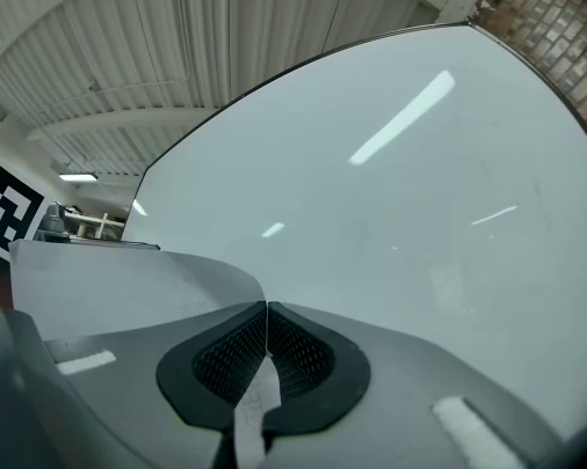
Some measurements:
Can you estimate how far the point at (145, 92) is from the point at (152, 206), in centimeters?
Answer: approx. 185.9 centimeters
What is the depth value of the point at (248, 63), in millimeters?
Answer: approx. 1039 millimeters
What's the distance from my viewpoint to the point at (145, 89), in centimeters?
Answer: approx. 103.3 centimeters
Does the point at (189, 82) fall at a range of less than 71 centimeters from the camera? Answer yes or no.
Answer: no
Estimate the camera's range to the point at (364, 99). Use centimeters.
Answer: approx. 19.2 centimeters
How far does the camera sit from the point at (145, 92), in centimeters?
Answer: approx. 105.8 centimeters
